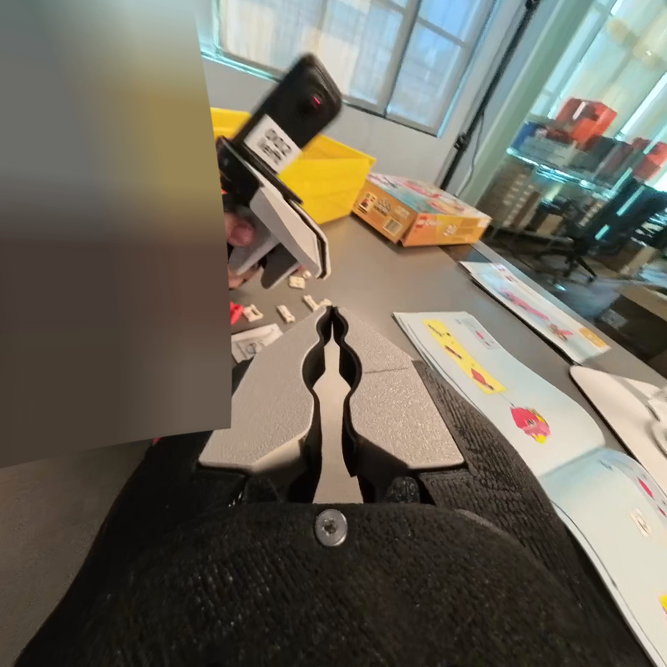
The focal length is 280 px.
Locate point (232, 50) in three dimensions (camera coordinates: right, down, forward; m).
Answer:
(-0.752, -2.117, 2.091)

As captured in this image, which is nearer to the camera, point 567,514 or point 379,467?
point 379,467

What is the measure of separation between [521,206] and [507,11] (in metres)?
1.76

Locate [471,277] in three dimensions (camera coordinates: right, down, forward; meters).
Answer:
(0.238, -0.097, 0.483)

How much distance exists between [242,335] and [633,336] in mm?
3111

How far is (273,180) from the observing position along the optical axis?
8.41 inches

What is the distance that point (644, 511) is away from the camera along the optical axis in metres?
0.21

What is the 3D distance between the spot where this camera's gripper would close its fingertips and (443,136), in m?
3.79

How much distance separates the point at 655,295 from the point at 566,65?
2760 mm

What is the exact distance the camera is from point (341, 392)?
22.6 cm

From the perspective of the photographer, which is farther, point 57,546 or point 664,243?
point 664,243

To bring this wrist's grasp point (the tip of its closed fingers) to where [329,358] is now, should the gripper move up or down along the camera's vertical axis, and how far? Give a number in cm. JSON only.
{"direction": "down", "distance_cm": 3.6}

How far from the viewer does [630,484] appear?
0.22 m

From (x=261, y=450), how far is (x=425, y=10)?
3.66 m

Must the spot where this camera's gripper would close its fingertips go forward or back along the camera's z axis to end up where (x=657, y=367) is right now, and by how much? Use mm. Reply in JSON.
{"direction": "forward", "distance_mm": 1811}

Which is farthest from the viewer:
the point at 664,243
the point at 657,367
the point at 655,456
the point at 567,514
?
the point at 664,243

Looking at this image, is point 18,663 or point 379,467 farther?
point 379,467

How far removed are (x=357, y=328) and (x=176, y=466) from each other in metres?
0.07

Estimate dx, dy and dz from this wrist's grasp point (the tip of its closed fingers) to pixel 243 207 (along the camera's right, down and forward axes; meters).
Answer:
(-0.060, -0.070, 0.033)

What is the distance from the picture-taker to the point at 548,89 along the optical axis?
123.50 inches

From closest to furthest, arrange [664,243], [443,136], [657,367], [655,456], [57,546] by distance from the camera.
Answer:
[57,546] → [655,456] → [657,367] → [443,136] → [664,243]

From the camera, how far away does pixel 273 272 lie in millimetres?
206

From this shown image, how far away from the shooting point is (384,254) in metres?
0.45

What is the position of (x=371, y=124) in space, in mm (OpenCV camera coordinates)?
(374, -2037, 2728)

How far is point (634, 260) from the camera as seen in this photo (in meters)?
4.00

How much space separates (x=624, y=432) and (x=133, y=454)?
422mm

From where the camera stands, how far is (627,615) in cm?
15.6
